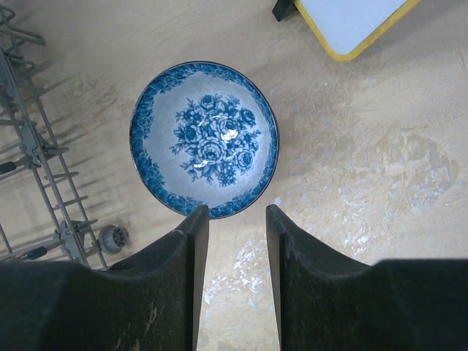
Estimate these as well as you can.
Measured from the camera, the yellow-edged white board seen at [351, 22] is 23 cm away.
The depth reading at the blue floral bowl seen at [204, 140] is 26 cm.
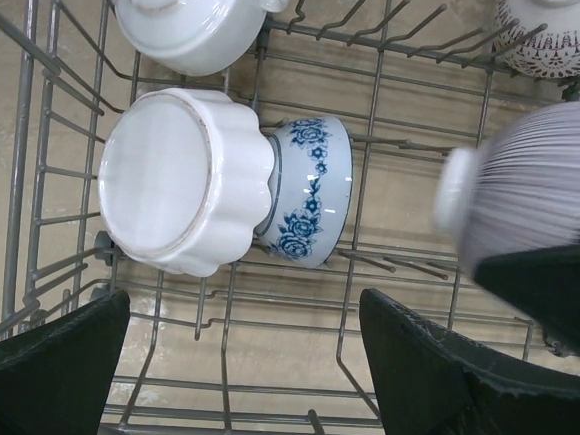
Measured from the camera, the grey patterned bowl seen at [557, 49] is 29 cm away.
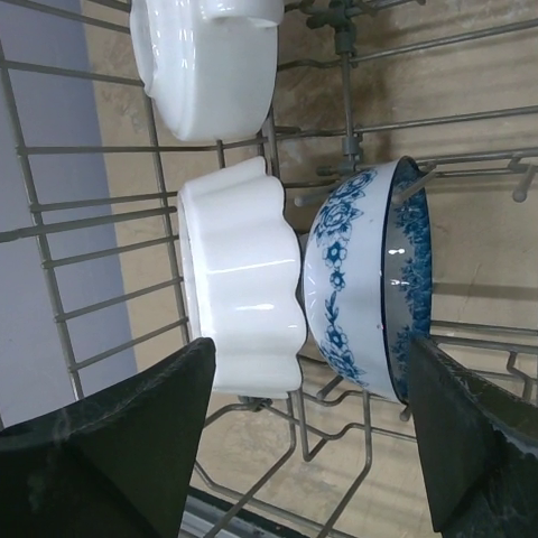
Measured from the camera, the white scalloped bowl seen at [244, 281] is 20 cm away.
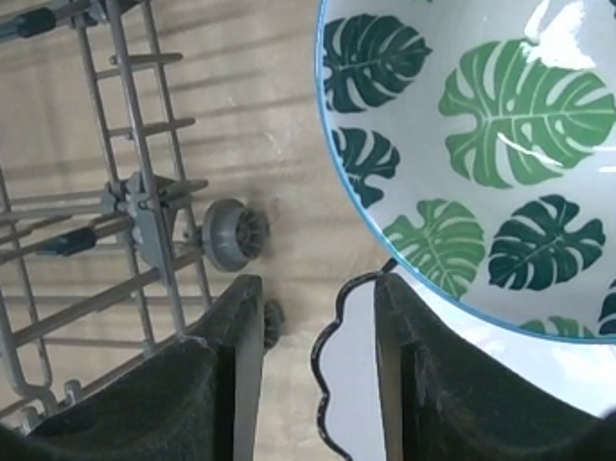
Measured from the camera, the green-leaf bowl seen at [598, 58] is 19 cm away.
